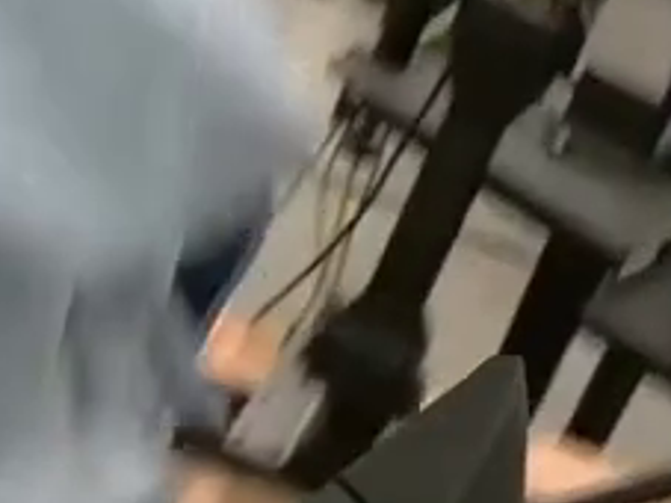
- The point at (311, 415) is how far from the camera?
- 32.4 inches
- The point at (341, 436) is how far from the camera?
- 30.8 inches
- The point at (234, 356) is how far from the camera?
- 35.7 inches
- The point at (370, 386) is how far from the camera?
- 28.6 inches
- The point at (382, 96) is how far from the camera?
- 46.6 inches
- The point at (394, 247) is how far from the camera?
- 27.9 inches
